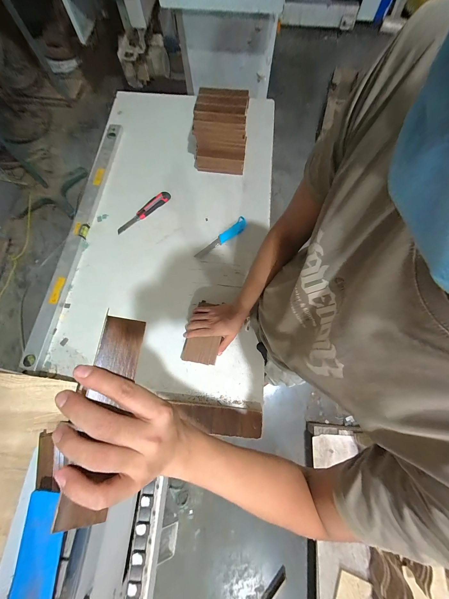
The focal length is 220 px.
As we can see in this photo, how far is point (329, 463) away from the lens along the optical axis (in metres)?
1.15

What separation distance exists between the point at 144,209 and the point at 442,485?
0.88 metres

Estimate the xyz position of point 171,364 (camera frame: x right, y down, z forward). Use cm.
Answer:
(-15.3, 18.7, 62.7)

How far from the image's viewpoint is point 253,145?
731 mm

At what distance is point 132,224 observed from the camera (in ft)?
2.50

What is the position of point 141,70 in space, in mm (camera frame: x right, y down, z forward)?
(-542, -1492, 1418)

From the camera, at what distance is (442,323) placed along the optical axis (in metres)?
0.17

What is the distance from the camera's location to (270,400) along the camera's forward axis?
4.563 feet

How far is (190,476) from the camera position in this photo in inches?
10.16

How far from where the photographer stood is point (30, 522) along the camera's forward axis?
43.6 centimetres

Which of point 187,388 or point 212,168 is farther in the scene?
point 212,168

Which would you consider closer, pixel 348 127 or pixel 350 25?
pixel 348 127

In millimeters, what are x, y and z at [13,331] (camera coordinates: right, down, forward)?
(-1554, 237, 1602)

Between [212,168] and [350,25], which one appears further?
[350,25]

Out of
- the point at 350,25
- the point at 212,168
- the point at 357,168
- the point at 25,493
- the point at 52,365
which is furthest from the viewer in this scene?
the point at 350,25

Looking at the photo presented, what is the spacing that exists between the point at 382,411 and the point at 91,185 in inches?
40.36

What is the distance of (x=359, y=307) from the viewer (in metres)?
0.23

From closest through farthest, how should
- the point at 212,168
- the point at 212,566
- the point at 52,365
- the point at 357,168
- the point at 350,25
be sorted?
the point at 357,168 < the point at 52,365 < the point at 212,168 < the point at 212,566 < the point at 350,25

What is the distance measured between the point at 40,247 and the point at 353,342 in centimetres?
221.6

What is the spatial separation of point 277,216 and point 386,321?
1.72 metres

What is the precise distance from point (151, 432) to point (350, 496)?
0.23m

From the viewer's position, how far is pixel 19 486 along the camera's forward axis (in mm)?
505

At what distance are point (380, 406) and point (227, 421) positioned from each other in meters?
0.45
